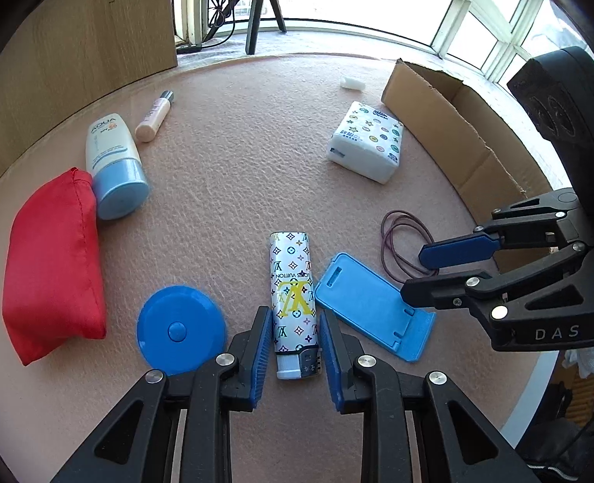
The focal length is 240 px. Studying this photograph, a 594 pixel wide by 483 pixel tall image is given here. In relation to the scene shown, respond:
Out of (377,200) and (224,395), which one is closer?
(224,395)

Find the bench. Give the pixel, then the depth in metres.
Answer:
[237,189], 0.161 metres

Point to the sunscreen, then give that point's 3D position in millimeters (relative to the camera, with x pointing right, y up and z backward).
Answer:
(115,168), at (-125, 52, -124)

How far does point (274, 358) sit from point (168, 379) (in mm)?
62

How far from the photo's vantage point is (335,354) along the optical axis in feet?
0.278

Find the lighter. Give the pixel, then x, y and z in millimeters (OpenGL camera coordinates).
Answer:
(293, 294), at (-2, -28, -123)

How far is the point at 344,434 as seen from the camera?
100mm

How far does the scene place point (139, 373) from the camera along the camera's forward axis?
98 millimetres

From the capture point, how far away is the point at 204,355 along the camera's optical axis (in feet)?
0.330

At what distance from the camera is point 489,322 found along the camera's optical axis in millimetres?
69

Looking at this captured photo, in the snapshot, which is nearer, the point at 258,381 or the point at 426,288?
the point at 258,381

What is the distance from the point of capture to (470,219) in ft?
0.618

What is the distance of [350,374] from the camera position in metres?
0.074

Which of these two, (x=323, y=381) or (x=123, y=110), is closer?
(x=323, y=381)

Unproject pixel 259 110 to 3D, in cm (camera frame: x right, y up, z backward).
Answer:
(-3.7, 12.8, -20.7)

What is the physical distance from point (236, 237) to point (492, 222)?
17.1cm

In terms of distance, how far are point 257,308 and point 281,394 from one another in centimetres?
5.0

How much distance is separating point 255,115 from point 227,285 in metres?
0.162

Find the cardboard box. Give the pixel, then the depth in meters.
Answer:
(461,127), 0.163 meters

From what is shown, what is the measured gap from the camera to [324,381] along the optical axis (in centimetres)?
11.4

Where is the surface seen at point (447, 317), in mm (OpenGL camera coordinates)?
(109, -54, -140)
